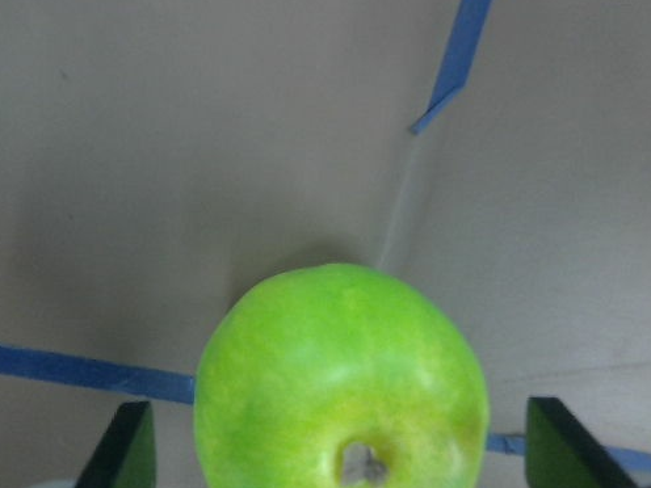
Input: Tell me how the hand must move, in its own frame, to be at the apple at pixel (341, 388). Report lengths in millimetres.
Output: Right by 0 mm, up by 14 mm, back by 18 mm
